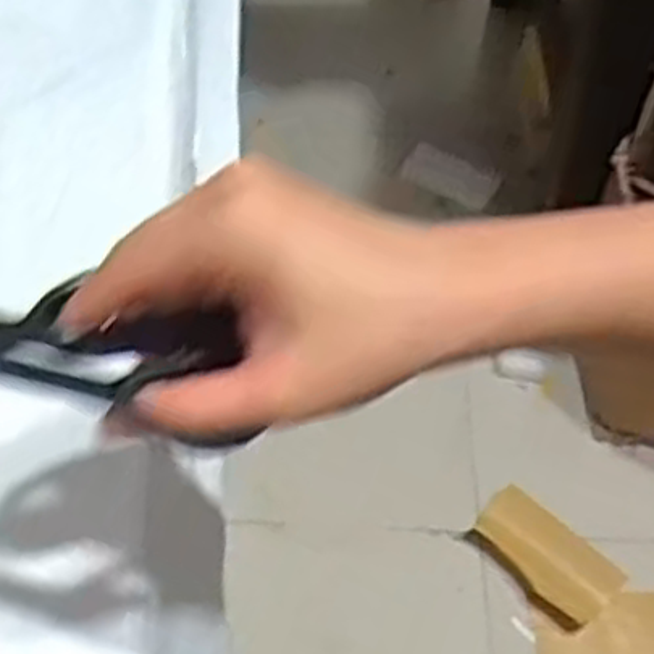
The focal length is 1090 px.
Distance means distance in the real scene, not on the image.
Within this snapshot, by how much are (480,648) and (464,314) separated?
86.9 cm

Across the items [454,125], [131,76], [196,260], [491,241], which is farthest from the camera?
[454,125]

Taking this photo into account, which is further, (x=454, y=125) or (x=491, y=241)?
(x=454, y=125)

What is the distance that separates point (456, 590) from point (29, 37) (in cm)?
76.8

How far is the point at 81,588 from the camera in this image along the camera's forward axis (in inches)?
17.64

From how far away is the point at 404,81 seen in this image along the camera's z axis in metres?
1.72

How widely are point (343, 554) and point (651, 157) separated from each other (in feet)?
1.75

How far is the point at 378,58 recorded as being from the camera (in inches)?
67.04

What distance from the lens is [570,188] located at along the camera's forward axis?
123.1cm

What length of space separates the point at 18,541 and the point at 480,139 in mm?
1406

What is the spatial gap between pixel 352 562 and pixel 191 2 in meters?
0.68

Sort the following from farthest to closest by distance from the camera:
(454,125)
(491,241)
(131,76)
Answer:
1. (454,125)
2. (131,76)
3. (491,241)

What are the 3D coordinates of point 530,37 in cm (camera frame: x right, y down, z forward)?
(29.6, -42.5, 160.5)

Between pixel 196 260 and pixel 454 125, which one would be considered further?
pixel 454 125

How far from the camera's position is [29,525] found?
46.2 cm

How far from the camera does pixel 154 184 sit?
62.8 cm

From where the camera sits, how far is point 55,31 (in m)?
0.66

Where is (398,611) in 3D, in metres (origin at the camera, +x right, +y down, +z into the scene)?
(0.068, 0.286, 1.170)

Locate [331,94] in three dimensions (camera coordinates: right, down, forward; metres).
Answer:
(0.007, -0.347, 1.608)

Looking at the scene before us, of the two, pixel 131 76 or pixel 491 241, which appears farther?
pixel 131 76

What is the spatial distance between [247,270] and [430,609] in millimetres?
897

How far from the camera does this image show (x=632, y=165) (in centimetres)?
120.5

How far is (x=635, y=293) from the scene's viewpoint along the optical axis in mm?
388
